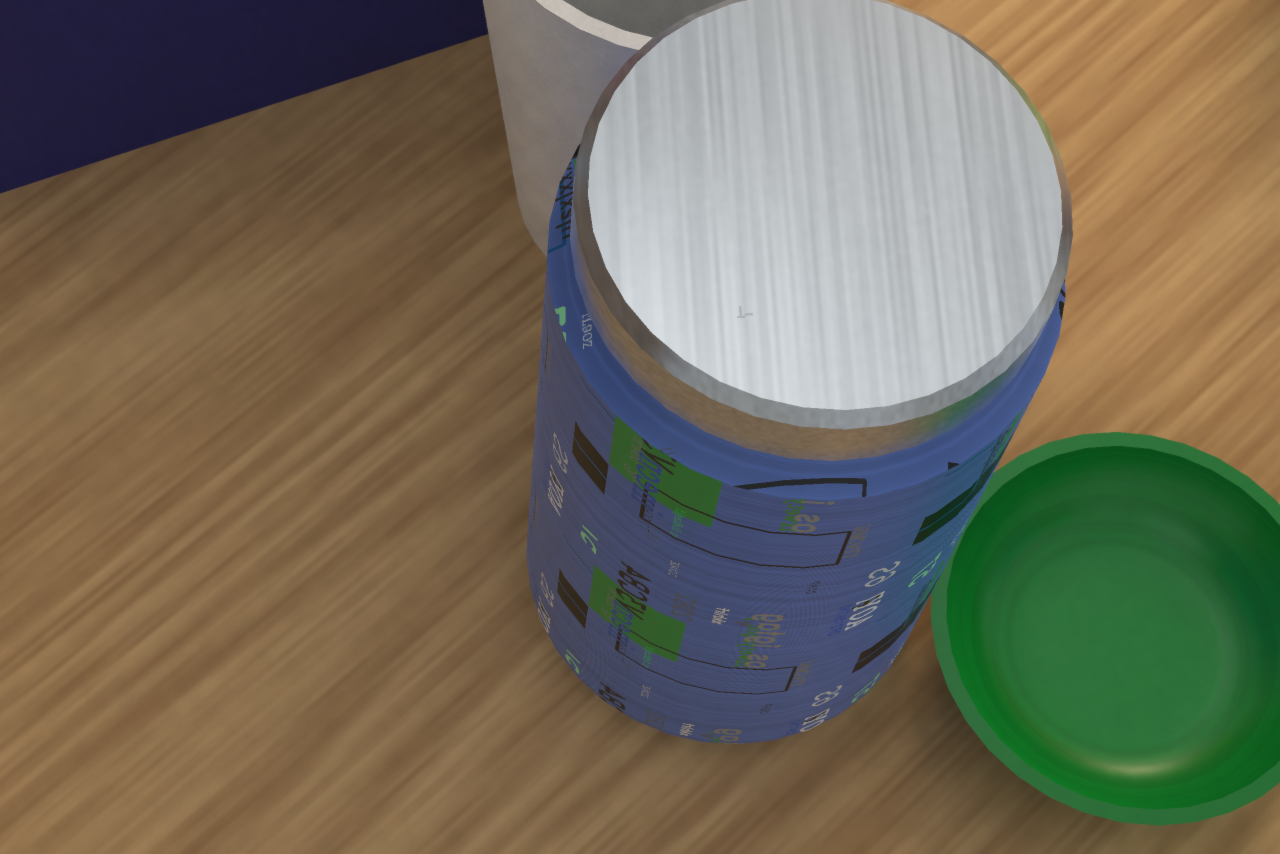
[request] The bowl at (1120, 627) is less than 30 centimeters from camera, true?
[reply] Nope
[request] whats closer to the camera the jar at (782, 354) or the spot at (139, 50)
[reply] The jar at (782, 354)
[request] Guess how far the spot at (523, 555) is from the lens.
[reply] ~47.3 centimeters
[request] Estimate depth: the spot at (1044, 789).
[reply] ~44.2 centimeters
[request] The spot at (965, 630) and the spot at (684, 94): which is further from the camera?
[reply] The spot at (965, 630)
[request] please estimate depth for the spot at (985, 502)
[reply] ~46.5 centimeters
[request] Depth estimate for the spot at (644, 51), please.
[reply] ~35.0 centimeters
